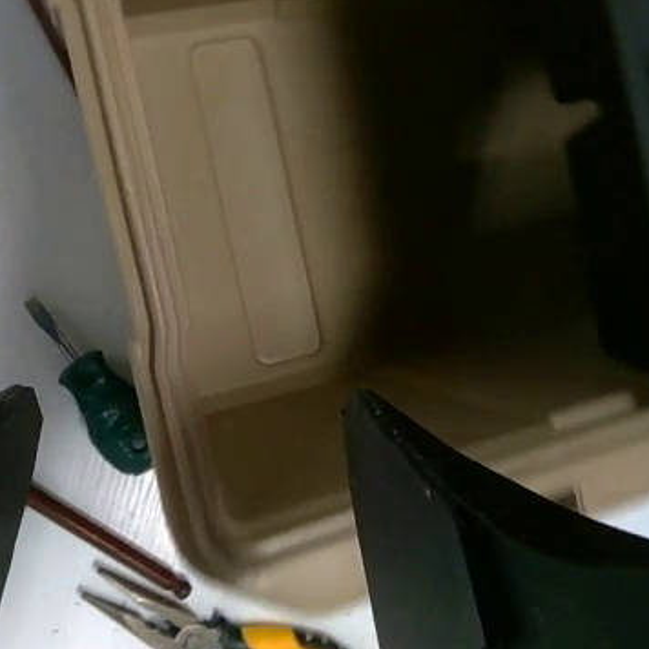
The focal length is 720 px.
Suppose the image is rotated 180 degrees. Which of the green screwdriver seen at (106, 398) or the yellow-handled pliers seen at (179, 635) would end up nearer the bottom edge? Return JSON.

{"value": "the green screwdriver"}

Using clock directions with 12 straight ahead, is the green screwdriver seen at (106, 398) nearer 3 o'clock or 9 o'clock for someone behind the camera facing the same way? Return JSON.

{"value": "9 o'clock"}

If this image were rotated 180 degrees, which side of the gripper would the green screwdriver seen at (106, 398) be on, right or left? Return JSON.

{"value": "right"}

